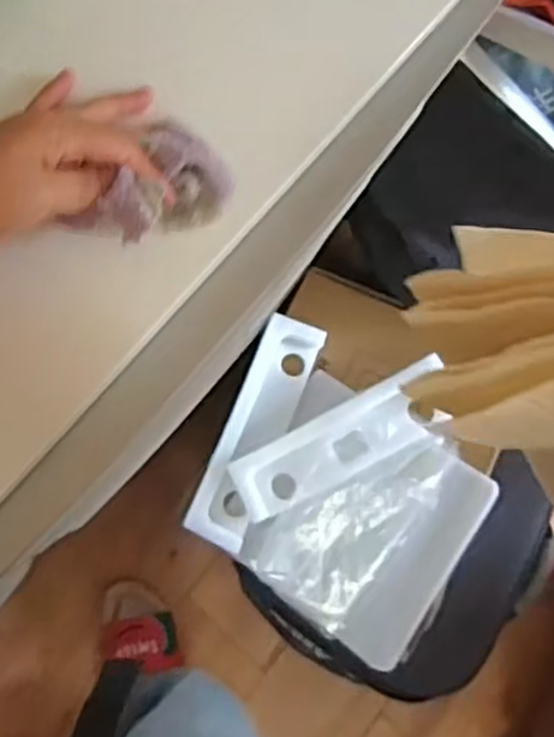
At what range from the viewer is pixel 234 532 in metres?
1.092

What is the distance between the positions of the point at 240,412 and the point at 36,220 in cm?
78.5

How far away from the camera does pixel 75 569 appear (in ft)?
4.330

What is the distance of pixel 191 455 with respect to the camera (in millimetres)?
1370

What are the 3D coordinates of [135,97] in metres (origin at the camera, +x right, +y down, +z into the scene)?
(-0.081, -0.155, 0.406)

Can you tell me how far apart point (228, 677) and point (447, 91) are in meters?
0.947

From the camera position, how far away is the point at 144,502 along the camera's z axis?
135.7 cm

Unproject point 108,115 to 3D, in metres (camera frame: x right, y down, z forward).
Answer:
(-0.094, -0.141, 0.394)

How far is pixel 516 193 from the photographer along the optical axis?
83.4 cm

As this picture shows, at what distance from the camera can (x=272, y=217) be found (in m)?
0.443

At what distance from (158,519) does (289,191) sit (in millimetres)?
1014

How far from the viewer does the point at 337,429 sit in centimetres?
109.8

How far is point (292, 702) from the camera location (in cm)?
134.4

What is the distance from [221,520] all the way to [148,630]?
30.2 cm

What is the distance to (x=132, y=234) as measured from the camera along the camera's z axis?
14.69 inches

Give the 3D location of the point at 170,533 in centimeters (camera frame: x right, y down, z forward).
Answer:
(-19.8, 26.8, 138.1)
